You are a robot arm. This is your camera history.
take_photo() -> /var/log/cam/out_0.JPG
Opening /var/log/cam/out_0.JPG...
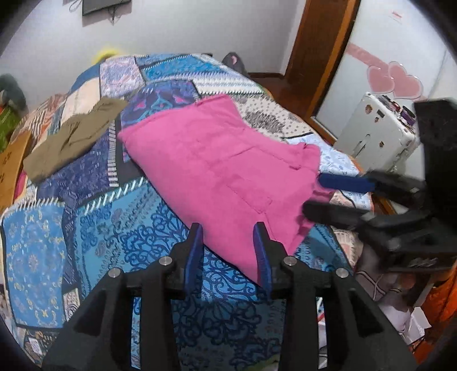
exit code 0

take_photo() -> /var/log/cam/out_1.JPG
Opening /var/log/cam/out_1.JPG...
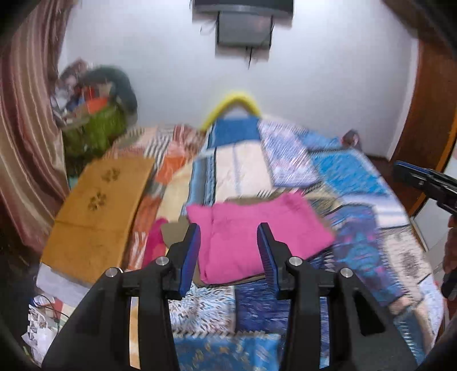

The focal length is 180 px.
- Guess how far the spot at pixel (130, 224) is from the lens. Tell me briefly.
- About 418 millimetres from the camera.
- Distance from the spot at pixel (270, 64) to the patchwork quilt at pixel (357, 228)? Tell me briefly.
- Estimated: 1350 millimetres.
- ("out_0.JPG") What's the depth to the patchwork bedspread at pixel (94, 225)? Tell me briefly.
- Depth: 146 millimetres.
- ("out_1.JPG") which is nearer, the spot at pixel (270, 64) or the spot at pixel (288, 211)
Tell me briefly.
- The spot at pixel (288, 211) is in front.
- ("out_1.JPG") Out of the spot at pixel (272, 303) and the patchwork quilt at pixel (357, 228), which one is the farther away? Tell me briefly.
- The patchwork quilt at pixel (357, 228) is deeper.
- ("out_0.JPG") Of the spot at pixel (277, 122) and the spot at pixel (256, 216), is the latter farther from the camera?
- No.
